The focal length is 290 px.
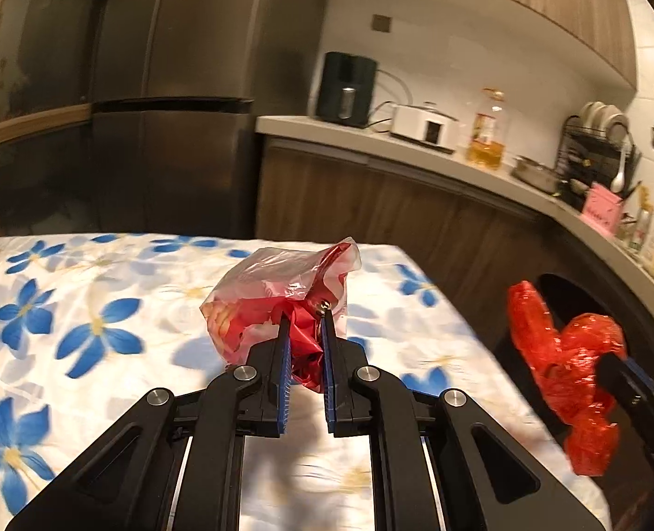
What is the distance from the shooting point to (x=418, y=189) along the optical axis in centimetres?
76.9

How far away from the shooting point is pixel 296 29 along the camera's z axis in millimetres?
736

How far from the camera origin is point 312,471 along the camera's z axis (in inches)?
6.05

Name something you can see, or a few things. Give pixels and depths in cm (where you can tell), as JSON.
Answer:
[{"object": "crumpled red-and-clear snack wrapper", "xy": [273, 303]}, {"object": "desk", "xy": [78, 317], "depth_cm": 19.5}]

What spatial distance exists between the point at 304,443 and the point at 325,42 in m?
1.436

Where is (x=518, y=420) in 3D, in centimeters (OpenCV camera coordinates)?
(20.6, 16.7, 21.6)

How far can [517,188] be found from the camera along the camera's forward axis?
2.236 feet

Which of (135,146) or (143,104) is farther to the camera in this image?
(135,146)

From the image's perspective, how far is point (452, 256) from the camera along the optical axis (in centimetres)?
84.4

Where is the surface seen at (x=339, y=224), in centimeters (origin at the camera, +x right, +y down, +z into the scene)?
(3.8, -12.7, 87.0)

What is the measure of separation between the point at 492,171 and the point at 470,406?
37.53 inches

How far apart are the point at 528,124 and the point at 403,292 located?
1.307 metres

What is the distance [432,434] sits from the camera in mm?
65

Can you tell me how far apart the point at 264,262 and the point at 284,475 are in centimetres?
14.2

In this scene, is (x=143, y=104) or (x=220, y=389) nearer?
(x=220, y=389)

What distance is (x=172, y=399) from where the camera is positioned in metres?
0.063

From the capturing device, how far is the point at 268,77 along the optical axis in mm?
698

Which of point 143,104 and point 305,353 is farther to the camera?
point 143,104
